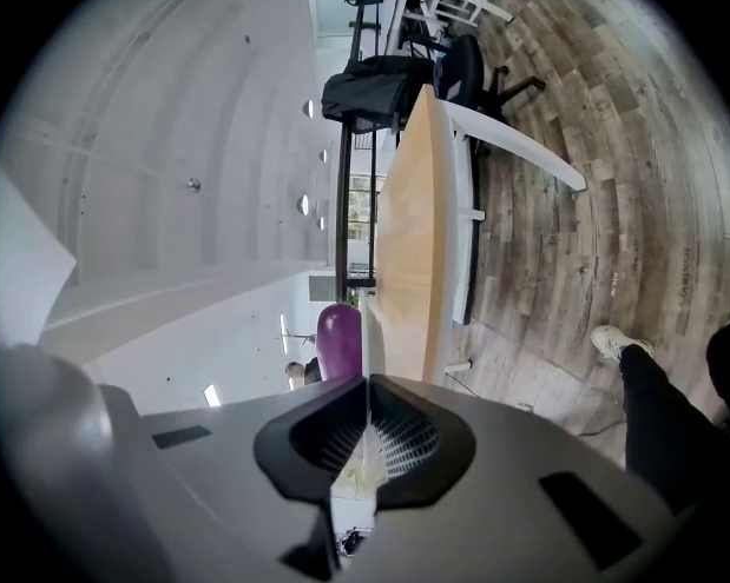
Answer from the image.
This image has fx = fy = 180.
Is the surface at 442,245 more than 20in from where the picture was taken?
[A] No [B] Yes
A
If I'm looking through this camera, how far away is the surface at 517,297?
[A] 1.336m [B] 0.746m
B
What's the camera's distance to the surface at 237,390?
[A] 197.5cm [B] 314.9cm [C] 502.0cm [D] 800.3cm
B
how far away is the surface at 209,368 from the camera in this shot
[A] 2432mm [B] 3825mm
A
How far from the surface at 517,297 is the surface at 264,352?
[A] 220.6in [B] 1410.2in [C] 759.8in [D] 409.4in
A
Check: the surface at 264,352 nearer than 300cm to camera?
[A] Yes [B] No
B
